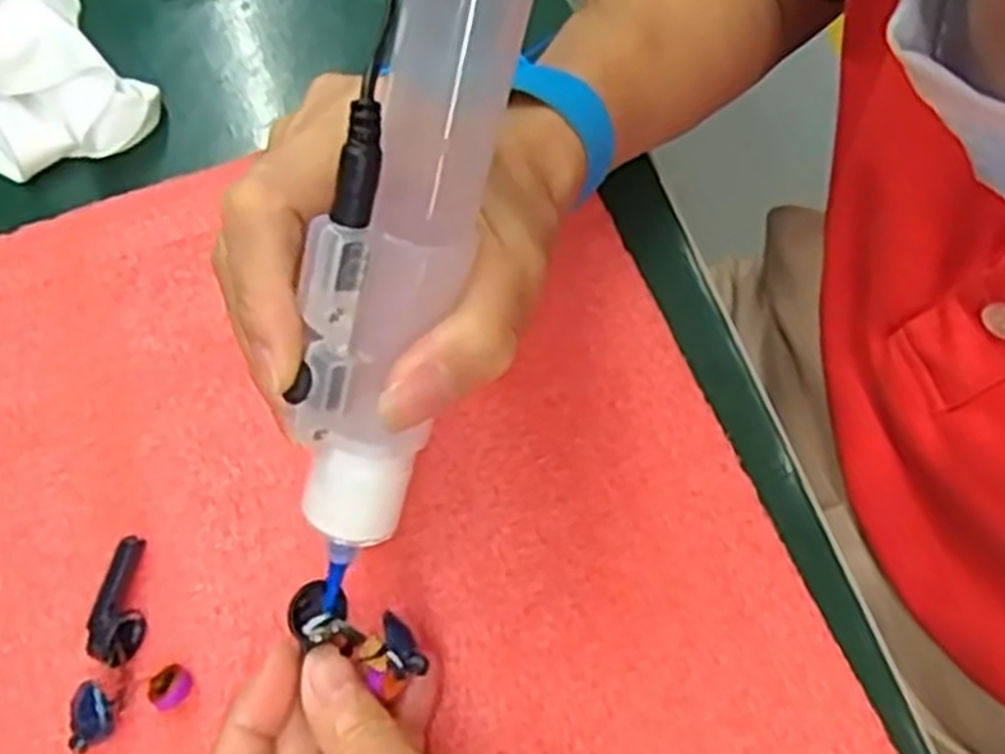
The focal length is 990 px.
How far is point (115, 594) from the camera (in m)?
0.279
